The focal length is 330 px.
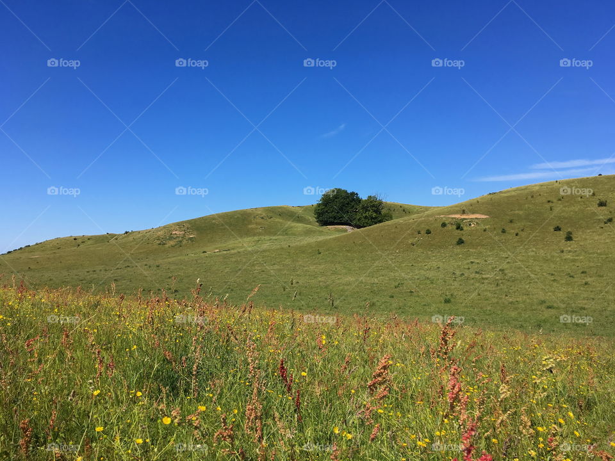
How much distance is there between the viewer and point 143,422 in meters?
3.24

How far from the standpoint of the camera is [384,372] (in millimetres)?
2893

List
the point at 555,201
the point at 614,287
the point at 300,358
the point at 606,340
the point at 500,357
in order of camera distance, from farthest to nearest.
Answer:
the point at 555,201, the point at 614,287, the point at 606,340, the point at 500,357, the point at 300,358

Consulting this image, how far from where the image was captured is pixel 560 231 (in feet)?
144

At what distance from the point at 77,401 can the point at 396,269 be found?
128 feet

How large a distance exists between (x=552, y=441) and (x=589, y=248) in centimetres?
4570

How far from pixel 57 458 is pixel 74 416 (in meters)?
0.85

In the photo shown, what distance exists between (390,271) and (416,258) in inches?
230

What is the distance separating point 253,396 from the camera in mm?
2543

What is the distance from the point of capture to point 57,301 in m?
8.45

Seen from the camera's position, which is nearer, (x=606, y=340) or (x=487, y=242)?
(x=606, y=340)

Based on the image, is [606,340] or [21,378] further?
[606,340]

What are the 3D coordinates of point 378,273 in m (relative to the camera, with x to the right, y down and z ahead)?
(8.32, 5.00, 39.28)

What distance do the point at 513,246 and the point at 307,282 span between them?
26.8m

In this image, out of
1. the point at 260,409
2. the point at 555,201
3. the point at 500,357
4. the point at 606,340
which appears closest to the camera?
the point at 260,409

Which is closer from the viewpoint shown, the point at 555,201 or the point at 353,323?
the point at 353,323

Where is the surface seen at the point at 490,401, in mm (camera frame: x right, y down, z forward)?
(2291, 2138, 4188)

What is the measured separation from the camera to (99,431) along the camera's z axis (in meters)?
3.14

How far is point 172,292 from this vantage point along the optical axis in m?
30.6

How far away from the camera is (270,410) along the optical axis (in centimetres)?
375

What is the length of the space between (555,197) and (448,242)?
2397cm

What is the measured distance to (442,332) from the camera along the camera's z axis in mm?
3389

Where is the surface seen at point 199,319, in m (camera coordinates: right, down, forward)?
(-1.58, 1.31, 4.91)
